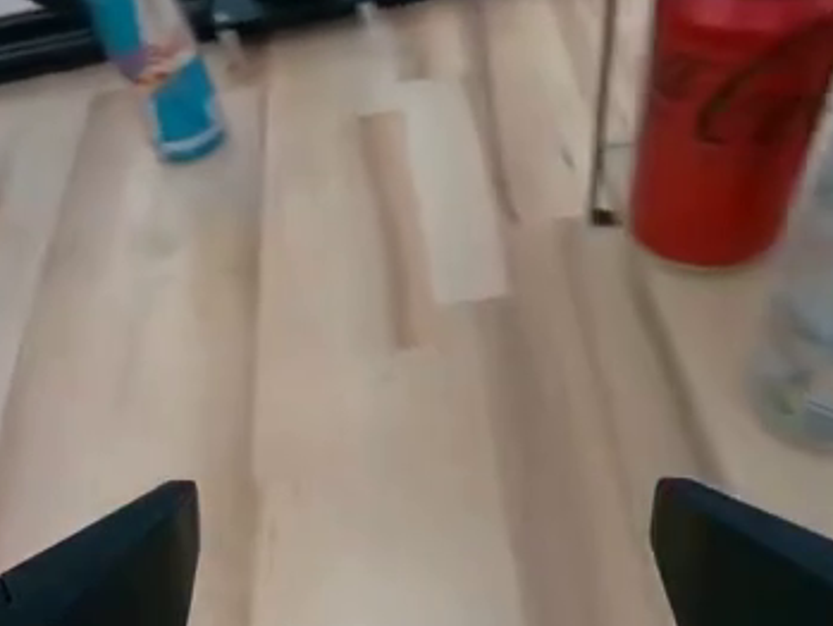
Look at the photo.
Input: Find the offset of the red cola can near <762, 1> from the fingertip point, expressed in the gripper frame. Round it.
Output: Head 4 inches to the right, 3 inches up and 7 inches forward.
